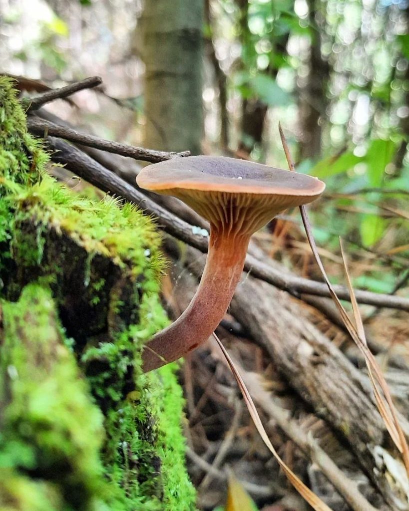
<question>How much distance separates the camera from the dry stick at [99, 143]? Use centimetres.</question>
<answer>17.3 centimeters</answer>
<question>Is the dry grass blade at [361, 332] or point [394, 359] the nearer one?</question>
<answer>the dry grass blade at [361, 332]</answer>
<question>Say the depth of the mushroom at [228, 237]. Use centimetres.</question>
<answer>17.4 centimeters</answer>
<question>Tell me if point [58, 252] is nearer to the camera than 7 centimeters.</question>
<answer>no</answer>
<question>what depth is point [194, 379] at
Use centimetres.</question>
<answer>25.8 centimeters</answer>
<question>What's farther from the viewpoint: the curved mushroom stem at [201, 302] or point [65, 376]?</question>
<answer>the curved mushroom stem at [201, 302]</answer>
